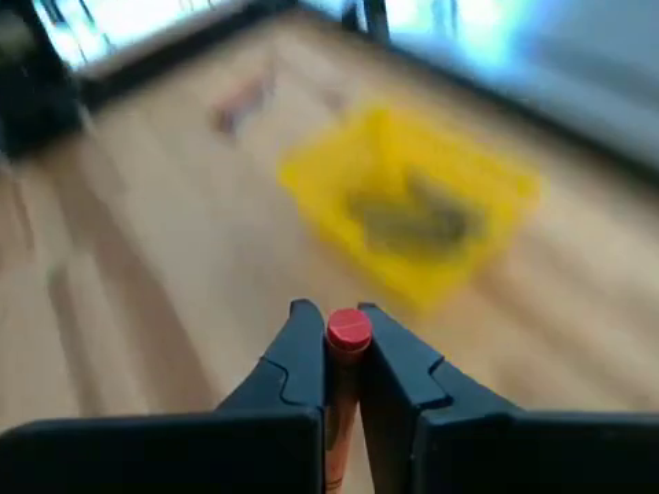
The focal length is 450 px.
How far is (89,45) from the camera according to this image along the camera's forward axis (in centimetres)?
62.3

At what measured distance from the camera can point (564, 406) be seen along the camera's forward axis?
250 mm

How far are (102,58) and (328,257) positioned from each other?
1.579 ft

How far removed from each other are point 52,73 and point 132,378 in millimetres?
394

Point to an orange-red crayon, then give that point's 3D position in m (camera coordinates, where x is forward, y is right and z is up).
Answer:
[348,331], at (0.087, 0.004, -0.016)

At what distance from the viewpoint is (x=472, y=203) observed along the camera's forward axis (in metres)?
0.33

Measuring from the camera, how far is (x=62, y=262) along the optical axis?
1.270 ft

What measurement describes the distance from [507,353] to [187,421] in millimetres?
271

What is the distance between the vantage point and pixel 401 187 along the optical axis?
1.215 feet

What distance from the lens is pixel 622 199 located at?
331mm

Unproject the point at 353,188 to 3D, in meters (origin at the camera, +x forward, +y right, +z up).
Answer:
(0.371, 0.019, 0.048)

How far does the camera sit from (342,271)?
0.33 metres

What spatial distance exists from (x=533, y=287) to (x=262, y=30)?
1.640 ft

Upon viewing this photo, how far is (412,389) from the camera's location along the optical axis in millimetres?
66

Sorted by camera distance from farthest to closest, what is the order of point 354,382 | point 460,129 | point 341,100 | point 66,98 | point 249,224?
point 66,98
point 341,100
point 460,129
point 249,224
point 354,382

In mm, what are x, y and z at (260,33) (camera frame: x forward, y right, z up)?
(602, -95, 291)

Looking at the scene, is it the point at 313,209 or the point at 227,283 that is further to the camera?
the point at 227,283

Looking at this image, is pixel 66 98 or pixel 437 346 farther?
pixel 66 98
